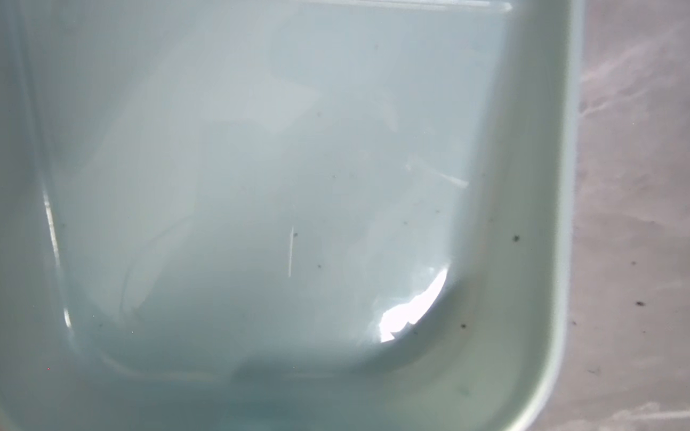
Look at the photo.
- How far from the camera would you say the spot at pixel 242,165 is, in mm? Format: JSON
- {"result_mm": 85}
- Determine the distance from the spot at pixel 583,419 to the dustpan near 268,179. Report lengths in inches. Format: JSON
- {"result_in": 4.6}
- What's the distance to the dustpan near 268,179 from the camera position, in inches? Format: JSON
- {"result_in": 3.4}
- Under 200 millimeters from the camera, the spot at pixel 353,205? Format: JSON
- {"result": true}
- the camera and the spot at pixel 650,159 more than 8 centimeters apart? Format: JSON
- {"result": true}
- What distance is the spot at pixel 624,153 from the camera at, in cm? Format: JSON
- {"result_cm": 11.6}
